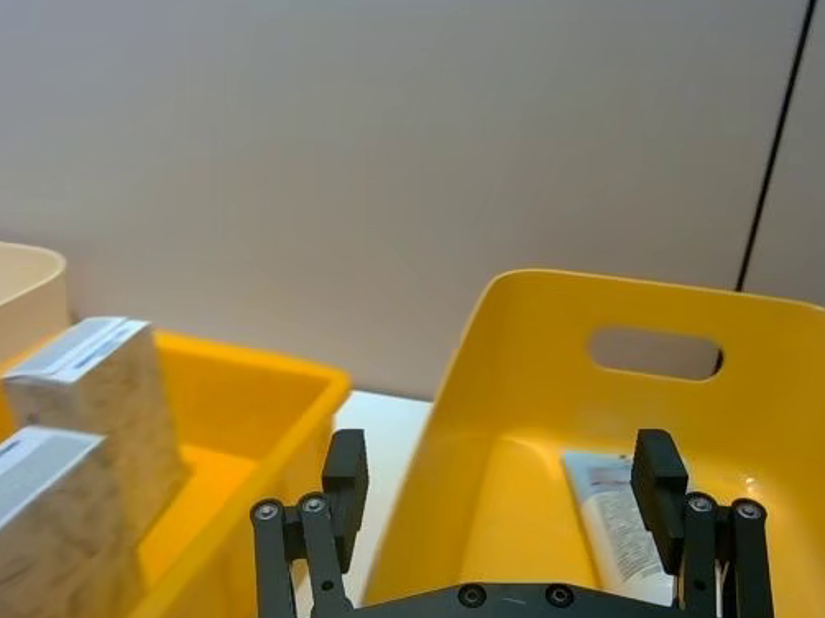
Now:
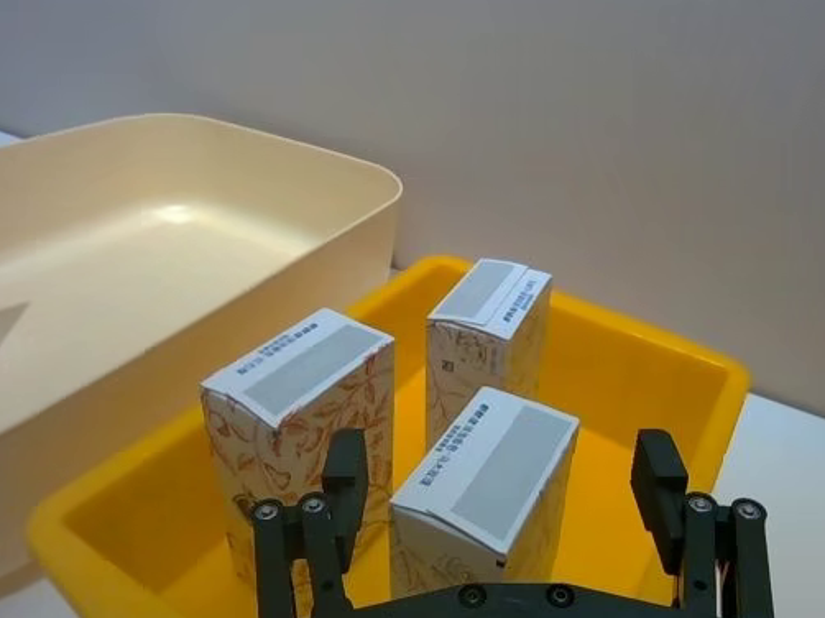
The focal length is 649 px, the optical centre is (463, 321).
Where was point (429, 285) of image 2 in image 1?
hidden
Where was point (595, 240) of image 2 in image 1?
[257, 288]
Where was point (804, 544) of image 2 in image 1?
hidden
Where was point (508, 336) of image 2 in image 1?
[73, 380]
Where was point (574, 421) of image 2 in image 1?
[97, 440]
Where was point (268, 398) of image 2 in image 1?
out of view
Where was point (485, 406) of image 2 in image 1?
[16, 442]
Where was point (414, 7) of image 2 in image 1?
[44, 99]
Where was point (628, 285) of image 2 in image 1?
[296, 323]
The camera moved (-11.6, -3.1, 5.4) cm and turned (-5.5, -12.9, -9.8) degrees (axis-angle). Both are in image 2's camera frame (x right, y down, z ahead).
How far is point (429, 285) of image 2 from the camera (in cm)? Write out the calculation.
Same point in image 1: hidden, so can't triangulate
Depth ≈ 35.4 cm
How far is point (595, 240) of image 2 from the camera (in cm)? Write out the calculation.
Same point in image 1: (257, 288)
Lens distortion: small
Without the rotation = (257, 288) rotated by (5.5, 12.9, 9.8) degrees = (421, 206)
Parallax in x = 421 - 595 = -174 px
Pixels from centre = 421 - 463 = -42 px
Depth = (focal length * move right - pixels from centre * move ahead) / parallax = (649 * (-11.6) - (-42) * 5.4) / (-174) = (-7528.4 - (-226.8)) / (-174) = -7301.6 / (-174) = 42.0 cm
